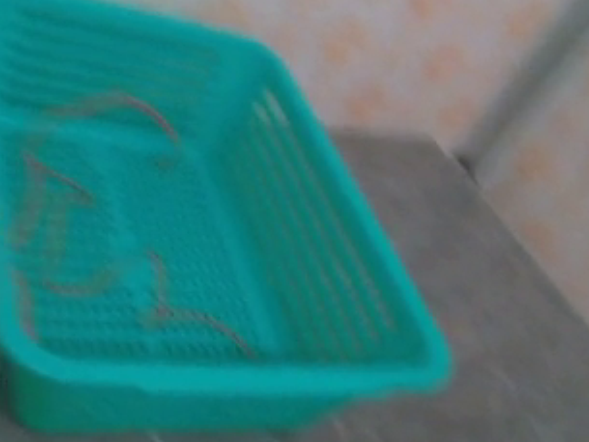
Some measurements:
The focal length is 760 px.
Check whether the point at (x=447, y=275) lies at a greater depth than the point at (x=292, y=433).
Yes.

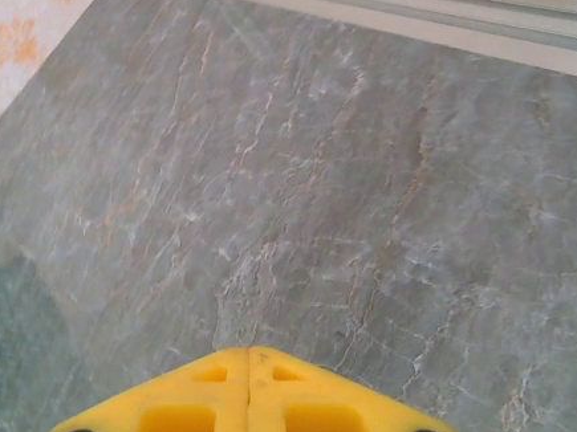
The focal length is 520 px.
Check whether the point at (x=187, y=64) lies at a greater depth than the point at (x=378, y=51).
Yes.

